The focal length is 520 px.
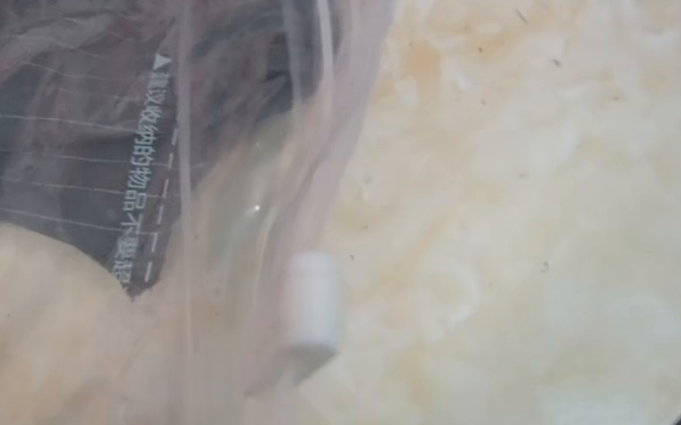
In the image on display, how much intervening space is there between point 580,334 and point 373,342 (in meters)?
0.059

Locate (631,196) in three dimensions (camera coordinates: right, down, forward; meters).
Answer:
(0.088, -0.004, 0.186)

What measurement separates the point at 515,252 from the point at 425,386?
49 mm

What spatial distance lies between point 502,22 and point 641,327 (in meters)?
0.108

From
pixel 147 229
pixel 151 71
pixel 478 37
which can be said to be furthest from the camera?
pixel 478 37

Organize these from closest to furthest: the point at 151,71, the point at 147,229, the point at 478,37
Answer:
the point at 147,229 < the point at 151,71 < the point at 478,37

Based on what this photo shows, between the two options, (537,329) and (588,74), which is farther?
(588,74)

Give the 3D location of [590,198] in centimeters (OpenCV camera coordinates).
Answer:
(7.6, -0.4, 18.6)

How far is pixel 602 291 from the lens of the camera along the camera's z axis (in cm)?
17.6

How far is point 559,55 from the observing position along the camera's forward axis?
20.4cm

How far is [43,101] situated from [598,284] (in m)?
0.193

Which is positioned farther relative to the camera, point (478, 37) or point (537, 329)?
point (478, 37)

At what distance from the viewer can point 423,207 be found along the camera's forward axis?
0.185 m

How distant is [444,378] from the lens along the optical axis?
16.7cm

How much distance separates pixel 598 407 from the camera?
0.540 feet

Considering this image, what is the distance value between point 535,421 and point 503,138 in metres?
0.085

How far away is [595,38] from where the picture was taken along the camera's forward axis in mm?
206

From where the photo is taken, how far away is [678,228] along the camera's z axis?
18.3 cm

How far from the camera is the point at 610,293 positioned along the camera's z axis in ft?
0.576

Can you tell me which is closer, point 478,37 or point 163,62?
point 163,62

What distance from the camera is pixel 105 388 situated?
0.165 m

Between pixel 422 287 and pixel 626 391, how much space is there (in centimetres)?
6.0

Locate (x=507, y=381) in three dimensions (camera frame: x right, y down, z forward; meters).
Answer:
(0.047, 0.047, 0.167)
